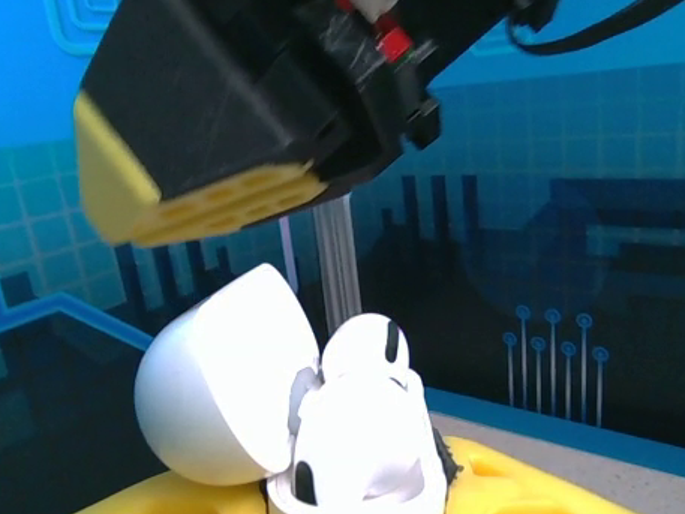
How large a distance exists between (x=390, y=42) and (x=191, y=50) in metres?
0.047

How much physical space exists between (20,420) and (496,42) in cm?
61.6

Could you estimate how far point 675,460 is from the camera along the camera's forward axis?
0.618 m

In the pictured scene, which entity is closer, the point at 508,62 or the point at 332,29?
the point at 332,29

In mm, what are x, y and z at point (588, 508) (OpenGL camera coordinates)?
(28, -28, -65)

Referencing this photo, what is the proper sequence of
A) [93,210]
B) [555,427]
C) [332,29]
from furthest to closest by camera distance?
1. [555,427]
2. [93,210]
3. [332,29]

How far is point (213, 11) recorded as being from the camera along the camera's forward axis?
0.145 meters

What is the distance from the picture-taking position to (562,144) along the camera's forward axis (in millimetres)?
629

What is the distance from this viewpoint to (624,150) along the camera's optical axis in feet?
1.944

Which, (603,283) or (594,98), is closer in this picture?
(594,98)

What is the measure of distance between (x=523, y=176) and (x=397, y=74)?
575 millimetres

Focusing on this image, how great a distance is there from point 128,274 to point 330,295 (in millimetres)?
324

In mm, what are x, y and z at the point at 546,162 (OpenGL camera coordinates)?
(227, 105, -645)

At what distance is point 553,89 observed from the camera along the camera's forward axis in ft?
2.027

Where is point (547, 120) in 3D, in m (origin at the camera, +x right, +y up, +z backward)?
(0.223, 0.148, -0.631)

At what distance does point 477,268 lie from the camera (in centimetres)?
73.7

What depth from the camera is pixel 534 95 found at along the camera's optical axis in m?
0.632

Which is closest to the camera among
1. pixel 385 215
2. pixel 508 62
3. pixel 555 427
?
pixel 508 62

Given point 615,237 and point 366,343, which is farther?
point 615,237

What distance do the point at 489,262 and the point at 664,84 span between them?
0.275 meters

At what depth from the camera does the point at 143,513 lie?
0.066 metres

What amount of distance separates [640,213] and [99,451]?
613mm

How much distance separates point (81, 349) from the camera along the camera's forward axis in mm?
581
